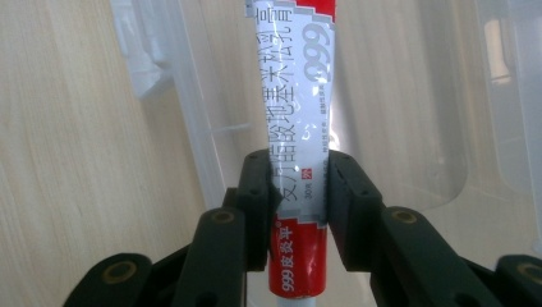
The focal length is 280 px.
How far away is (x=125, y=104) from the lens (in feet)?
0.657

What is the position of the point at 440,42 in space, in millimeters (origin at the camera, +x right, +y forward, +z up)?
(129, 210, 84)

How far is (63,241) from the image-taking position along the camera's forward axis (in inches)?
8.14

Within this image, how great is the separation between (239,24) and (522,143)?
0.242 m

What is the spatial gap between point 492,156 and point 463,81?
66 mm

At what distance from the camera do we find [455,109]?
0.216 metres

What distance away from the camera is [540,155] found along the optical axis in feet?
0.739

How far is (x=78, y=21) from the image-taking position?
0.193 m

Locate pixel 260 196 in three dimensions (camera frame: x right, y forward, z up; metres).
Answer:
(-0.003, 0.074, -0.012)

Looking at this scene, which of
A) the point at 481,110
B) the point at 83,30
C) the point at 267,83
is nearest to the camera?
the point at 267,83

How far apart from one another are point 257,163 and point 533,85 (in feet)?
0.829

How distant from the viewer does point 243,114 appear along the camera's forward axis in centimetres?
20.6

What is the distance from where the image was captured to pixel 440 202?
0.224 metres

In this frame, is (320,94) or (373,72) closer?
(320,94)

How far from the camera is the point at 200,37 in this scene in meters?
0.198

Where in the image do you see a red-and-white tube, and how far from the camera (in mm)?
(295, 159), 87 mm

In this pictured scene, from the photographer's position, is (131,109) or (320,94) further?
(131,109)

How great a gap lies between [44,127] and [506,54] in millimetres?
351
